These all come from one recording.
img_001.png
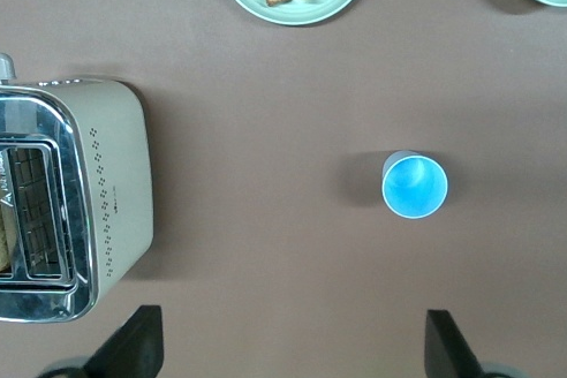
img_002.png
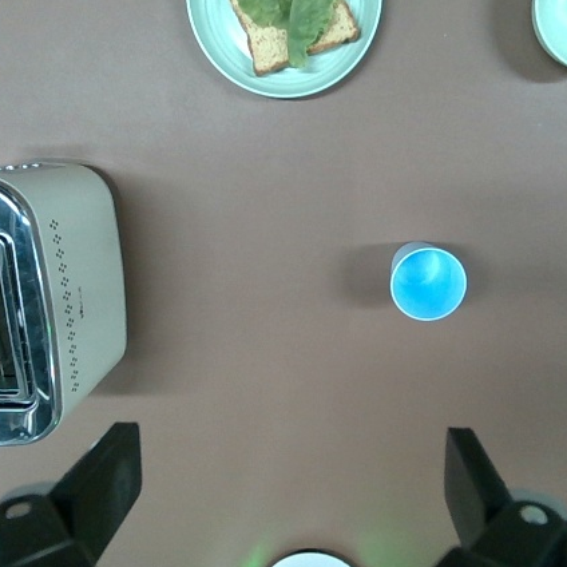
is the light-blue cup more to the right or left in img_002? Right
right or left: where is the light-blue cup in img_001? Right
